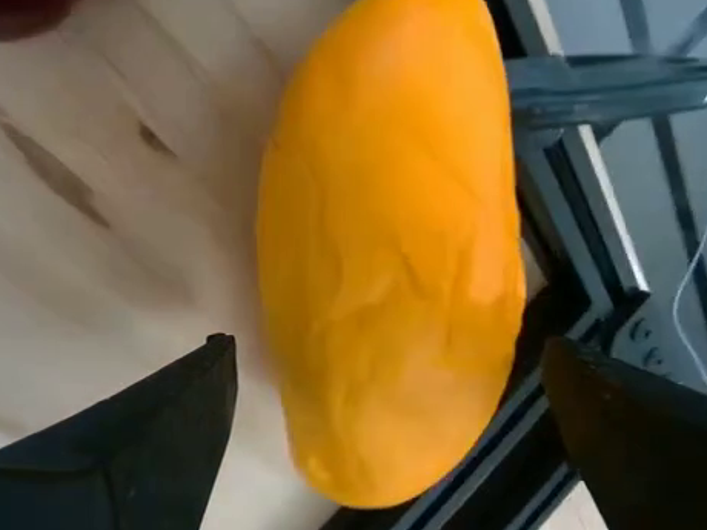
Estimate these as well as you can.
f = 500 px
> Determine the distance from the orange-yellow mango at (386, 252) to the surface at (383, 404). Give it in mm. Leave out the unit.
31
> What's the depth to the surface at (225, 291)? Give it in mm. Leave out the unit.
127
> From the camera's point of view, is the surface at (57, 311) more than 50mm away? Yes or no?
Yes.
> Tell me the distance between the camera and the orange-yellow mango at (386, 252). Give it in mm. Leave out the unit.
91
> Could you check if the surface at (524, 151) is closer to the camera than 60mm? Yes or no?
No.
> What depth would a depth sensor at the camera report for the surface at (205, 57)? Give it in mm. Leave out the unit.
108
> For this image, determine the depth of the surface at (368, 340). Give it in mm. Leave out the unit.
95
